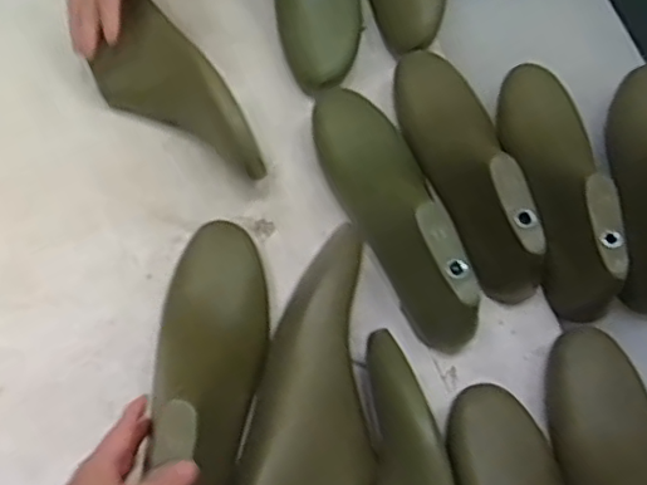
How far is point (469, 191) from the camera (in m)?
0.612
